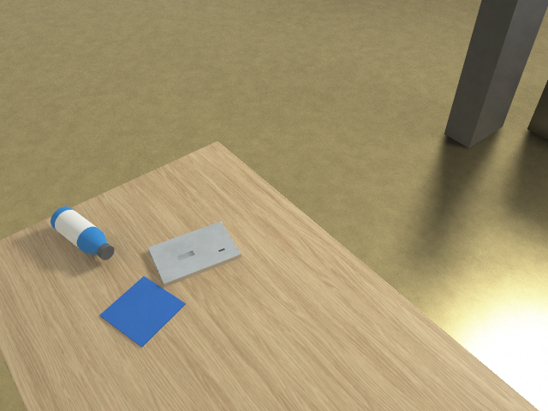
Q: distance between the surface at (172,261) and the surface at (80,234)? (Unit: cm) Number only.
18.3

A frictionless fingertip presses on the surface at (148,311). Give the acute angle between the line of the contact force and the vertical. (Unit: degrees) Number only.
0

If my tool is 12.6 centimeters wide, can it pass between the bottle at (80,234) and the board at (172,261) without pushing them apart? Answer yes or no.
No

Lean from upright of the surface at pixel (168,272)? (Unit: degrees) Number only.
90

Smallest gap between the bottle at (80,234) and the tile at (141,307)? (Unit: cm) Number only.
7.9

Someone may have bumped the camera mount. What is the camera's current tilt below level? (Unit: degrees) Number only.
44

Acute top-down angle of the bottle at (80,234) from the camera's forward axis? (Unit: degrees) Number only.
50

